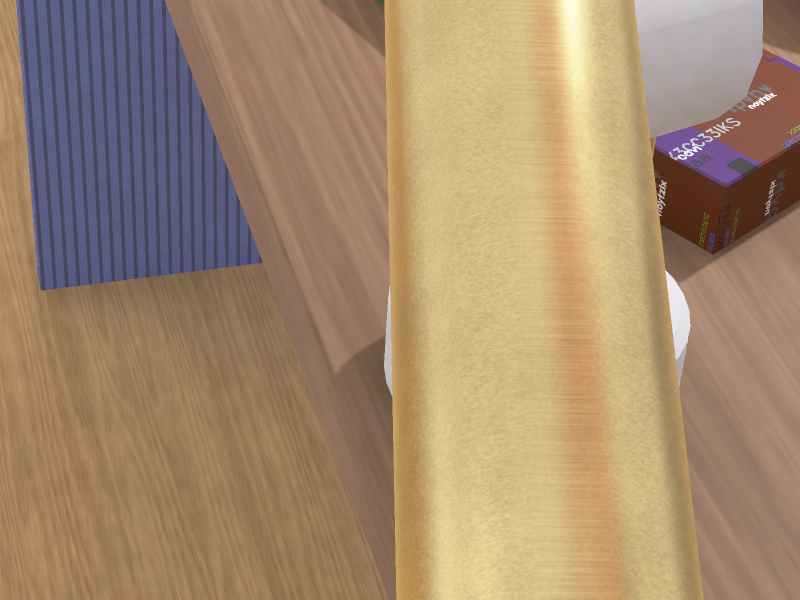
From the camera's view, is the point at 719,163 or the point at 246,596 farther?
the point at 246,596

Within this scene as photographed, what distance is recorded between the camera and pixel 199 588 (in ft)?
4.791

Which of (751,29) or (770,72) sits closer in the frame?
(751,29)

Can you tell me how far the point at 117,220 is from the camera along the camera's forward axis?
67.45 inches

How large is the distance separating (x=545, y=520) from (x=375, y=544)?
0.880ft

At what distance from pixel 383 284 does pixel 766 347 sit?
132mm

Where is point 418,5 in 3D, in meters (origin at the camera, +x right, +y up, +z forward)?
(0.004, 0.063, 0.412)

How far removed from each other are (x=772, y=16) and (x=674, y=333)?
279 mm

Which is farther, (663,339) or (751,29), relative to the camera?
(751,29)

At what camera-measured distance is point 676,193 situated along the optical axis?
69.4 centimetres

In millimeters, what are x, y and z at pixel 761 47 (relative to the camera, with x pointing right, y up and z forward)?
(101, 71, 545)

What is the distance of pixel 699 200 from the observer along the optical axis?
2.254 feet

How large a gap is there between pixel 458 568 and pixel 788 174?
1.327ft

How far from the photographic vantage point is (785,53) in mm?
810

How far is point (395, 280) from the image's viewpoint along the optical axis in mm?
388

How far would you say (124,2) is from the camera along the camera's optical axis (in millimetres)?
1584

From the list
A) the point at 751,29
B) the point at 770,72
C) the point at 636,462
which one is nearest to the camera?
the point at 636,462

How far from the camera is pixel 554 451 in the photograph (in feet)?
1.118

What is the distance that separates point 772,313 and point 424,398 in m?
0.333

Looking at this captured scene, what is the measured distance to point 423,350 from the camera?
36.5 cm

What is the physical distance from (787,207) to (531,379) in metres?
0.392

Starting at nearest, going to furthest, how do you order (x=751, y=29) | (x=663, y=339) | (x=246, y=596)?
(x=663, y=339), (x=751, y=29), (x=246, y=596)

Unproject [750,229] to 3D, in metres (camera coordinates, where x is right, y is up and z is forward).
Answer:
(0.127, 0.026, 0.705)
